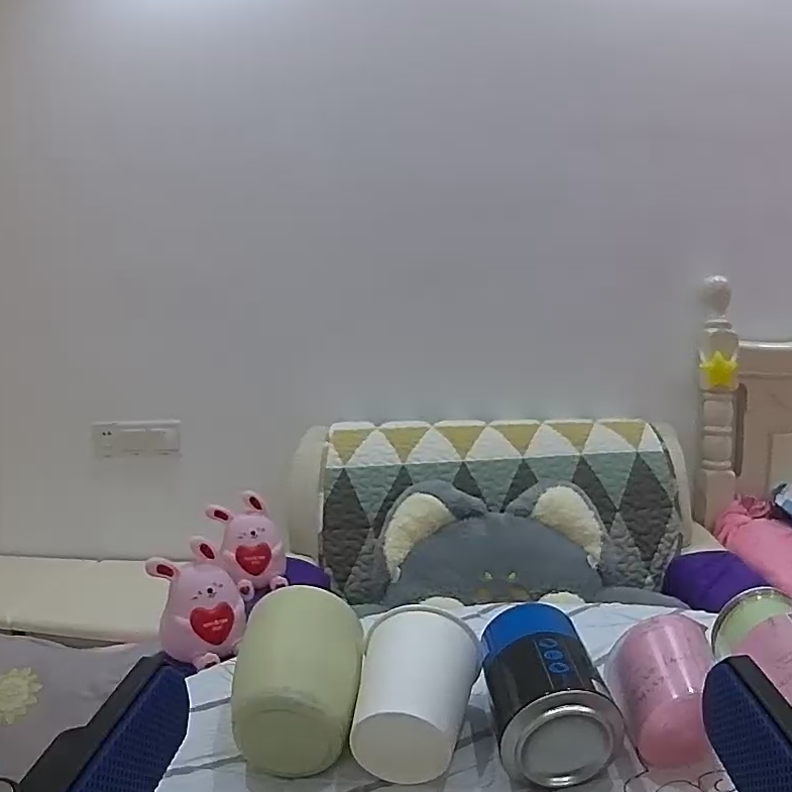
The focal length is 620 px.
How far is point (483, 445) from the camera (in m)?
1.155
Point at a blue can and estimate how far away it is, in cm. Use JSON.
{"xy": [558, 726], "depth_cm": 27.9}
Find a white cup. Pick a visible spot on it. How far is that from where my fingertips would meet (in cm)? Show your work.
Where the fingertips would meet: at (439, 643), depth: about 13.1 cm
White cup: at (418, 672), depth: about 31.3 cm
Ahead = object depth - fingertip depth = 31.3 - 13.1 = 18.2 cm
Right of the fingertips: about -1.1 cm
Down from the fingertips: about 6.5 cm
Distance = sqrt(ahead^2 + right^2 + down^2) = sqrt(18.2^2 + (-1.1)^2 + 6.5^2) = 19.4 cm
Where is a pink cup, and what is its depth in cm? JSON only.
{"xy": [659, 663], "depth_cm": 30.6}
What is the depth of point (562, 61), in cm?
108.5
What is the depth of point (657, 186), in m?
1.142
